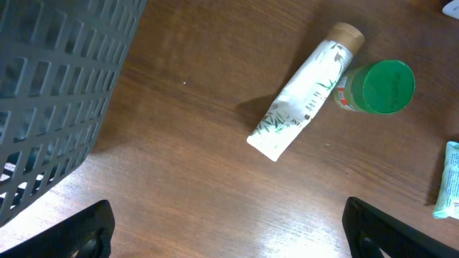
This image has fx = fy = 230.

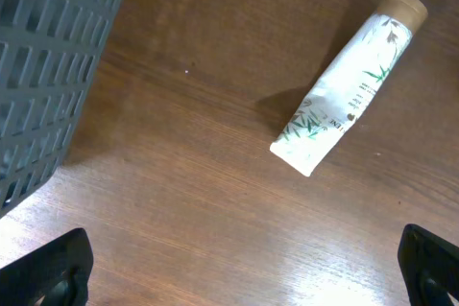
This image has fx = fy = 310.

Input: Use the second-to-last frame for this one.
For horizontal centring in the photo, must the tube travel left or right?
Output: left
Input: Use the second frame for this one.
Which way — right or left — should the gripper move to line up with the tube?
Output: right
